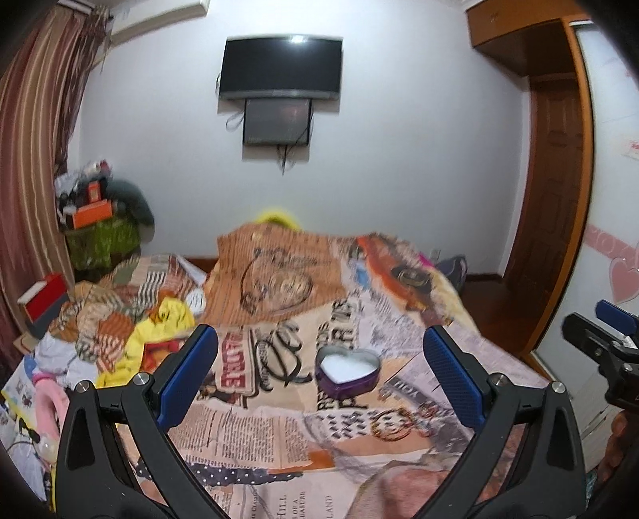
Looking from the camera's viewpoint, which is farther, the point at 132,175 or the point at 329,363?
the point at 132,175

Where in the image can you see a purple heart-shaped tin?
(346, 372)

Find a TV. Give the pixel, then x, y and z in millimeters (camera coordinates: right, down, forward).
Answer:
[281, 67], at (-223, -1114, 1115)

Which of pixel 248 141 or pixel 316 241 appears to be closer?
pixel 316 241

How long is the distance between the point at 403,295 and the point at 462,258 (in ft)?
3.851

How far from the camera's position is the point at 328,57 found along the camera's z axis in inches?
43.82

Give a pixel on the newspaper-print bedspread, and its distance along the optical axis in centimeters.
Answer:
(279, 423), 24.9 centimeters

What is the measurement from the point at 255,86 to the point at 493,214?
6.731 feet

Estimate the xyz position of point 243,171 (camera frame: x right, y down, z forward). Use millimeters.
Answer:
(-473, -533, 1411)

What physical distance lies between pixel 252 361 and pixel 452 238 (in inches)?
72.87

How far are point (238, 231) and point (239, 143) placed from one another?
831mm

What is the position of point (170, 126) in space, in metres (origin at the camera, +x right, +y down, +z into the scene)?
(-0.970, -0.848, 1.212)

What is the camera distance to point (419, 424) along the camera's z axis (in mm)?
241

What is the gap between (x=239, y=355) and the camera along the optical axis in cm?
37.0

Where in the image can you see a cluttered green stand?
(102,236)

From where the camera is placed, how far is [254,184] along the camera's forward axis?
4.765 ft

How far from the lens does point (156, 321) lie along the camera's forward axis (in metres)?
0.515

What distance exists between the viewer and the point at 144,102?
3.607 ft

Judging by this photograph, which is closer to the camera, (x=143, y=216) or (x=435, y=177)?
(x=143, y=216)

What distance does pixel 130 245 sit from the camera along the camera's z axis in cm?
131.8

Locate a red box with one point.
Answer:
(41, 301)

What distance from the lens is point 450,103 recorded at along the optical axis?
4.344 ft
